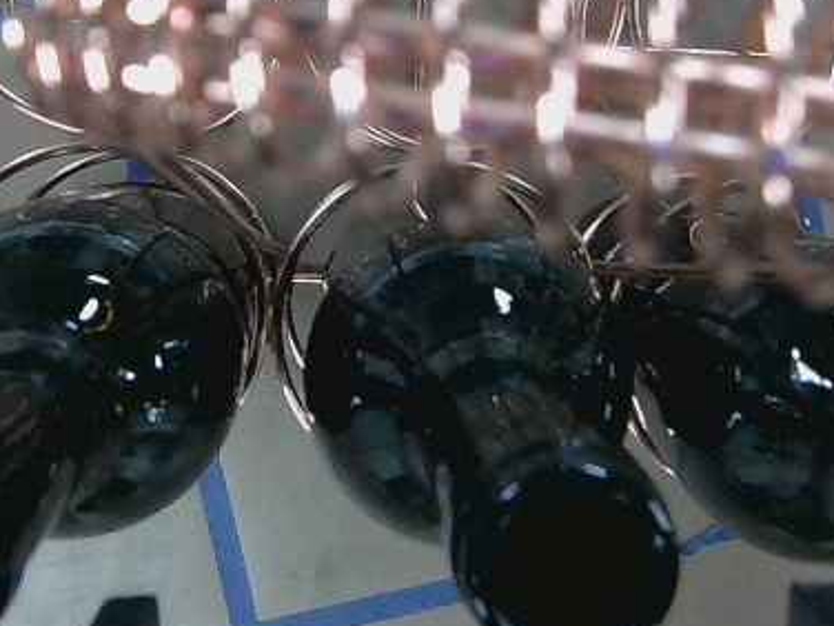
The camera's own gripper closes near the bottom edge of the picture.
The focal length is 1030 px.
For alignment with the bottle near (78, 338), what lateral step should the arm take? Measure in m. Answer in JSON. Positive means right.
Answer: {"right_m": -0.068}
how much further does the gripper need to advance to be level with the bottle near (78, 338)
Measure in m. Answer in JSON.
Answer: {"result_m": 0.029}
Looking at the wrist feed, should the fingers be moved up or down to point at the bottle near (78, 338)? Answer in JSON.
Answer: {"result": "up"}
